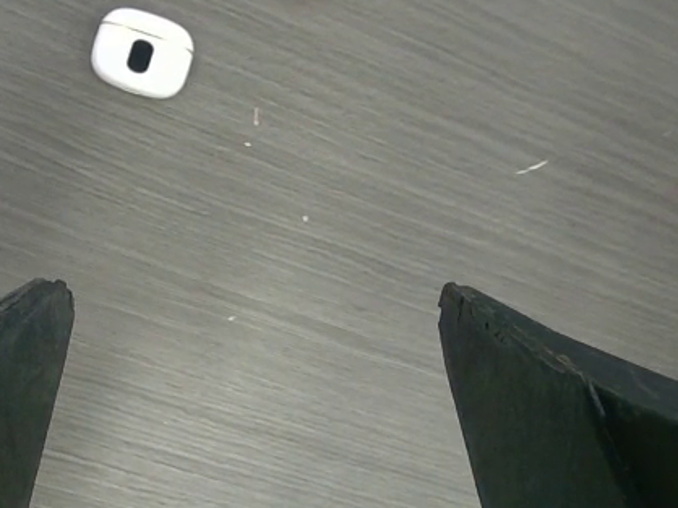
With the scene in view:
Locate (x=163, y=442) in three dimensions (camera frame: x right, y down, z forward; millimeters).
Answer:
(-97, 103, 346)

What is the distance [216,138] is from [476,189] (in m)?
0.168

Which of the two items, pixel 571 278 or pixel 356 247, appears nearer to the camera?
pixel 356 247

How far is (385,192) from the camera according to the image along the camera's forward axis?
1.297 feet

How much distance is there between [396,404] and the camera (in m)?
0.390

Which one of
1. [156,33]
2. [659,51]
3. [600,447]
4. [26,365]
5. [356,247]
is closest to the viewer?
[600,447]

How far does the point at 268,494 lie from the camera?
36.3cm

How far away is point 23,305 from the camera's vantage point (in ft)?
0.385

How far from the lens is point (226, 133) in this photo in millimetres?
365

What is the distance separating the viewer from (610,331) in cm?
44.2

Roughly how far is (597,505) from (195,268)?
294 mm

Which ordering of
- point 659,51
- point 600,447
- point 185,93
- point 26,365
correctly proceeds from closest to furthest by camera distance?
point 600,447
point 26,365
point 185,93
point 659,51

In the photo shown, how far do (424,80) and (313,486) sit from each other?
0.255 metres

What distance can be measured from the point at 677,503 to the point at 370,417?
323 millimetres

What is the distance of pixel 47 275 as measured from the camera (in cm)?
33.0

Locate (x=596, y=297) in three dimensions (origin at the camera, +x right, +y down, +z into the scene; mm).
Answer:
(167, 28, 439)

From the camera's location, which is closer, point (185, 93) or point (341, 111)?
point (185, 93)

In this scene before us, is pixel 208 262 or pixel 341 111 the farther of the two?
pixel 341 111

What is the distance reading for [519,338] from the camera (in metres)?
0.109

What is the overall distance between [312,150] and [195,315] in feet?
0.393

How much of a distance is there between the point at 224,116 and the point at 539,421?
11.82 inches

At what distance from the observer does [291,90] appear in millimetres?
379

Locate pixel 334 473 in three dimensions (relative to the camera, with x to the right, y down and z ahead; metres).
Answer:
(-0.003, 0.126, 0.376)
